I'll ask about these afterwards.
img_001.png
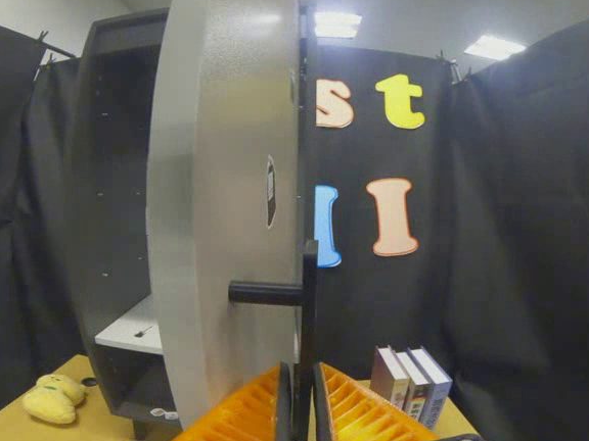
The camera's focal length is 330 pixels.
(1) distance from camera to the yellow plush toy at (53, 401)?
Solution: 48.1 cm
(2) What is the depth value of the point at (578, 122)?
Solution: 60.3 cm
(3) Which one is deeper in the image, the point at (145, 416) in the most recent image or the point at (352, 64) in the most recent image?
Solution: The point at (352, 64) in the most recent image
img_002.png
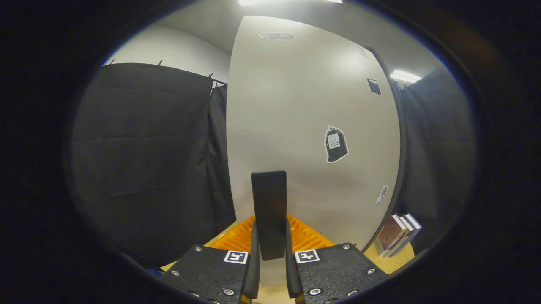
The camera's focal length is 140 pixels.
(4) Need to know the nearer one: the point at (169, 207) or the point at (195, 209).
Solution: The point at (169, 207)
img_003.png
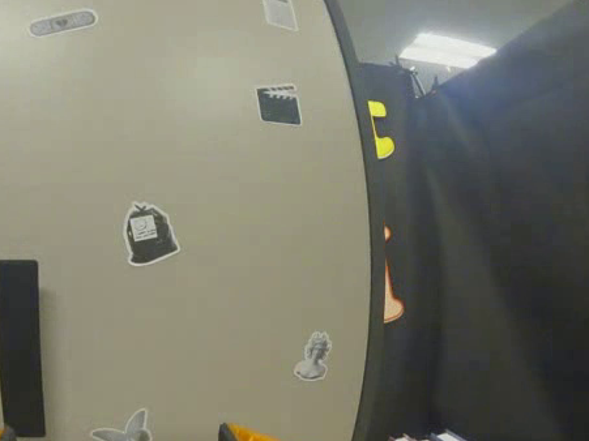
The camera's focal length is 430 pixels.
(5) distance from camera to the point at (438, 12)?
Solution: 276.3 cm
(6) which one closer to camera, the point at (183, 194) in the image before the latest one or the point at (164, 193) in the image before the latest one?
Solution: The point at (164, 193) in the image before the latest one
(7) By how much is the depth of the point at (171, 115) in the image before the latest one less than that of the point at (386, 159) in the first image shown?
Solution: 32.6 cm
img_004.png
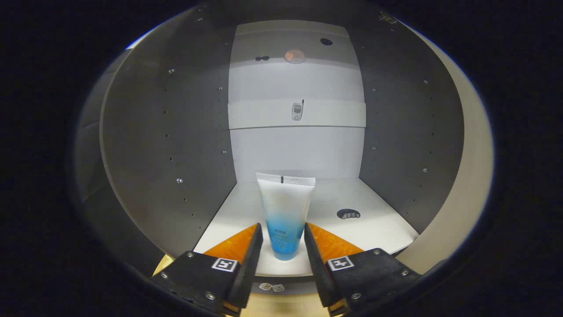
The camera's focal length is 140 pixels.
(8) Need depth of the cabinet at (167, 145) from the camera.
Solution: 12.3 cm
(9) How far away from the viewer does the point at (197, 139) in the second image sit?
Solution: 106.6 cm
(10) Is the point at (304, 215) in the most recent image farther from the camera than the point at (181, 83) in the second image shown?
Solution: No
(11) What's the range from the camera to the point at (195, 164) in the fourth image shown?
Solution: 18.6 cm
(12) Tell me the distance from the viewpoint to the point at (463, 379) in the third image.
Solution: 103.3 cm
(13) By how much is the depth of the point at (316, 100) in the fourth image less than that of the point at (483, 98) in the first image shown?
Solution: 71.0 cm
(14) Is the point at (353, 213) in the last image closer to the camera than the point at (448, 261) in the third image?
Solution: Yes
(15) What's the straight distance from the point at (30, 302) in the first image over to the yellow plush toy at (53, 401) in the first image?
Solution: 58.3 cm
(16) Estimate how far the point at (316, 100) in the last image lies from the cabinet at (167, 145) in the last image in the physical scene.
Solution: 31.1 cm
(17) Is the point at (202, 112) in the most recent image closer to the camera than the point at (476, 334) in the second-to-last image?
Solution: Yes
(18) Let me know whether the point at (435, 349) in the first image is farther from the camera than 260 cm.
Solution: No
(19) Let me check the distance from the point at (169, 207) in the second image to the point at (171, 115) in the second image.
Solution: 80.5 cm
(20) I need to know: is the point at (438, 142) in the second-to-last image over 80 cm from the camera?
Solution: Yes
